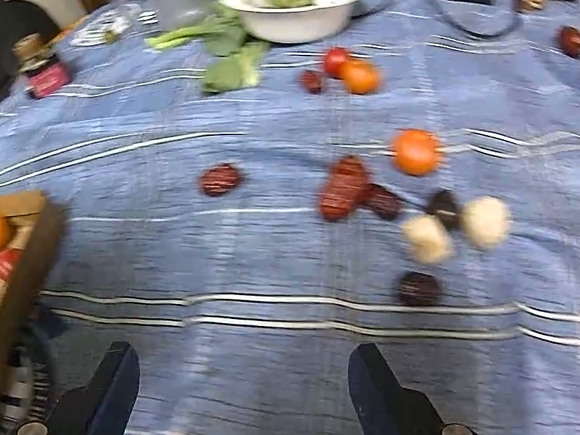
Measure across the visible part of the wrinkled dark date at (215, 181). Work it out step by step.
Real size ≈ 3.0 cm
Edge pixels: (201, 189), (238, 170)
Size in pixels = sqrt((238 - 201)^2 + (189 - 170)^2) = 42 px
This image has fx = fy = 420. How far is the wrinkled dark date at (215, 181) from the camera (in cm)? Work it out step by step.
Depth = focal length * real size / size in pixels = 420 * 3.0 / 42 = 30.0 cm
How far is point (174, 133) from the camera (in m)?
0.355
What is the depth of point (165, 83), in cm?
43.3
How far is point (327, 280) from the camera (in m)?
0.242
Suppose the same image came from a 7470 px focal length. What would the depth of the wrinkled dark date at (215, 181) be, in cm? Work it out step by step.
Depth = focal length * real size / size in pixels = 7470 * 3.0 / 42 = 533.6 cm
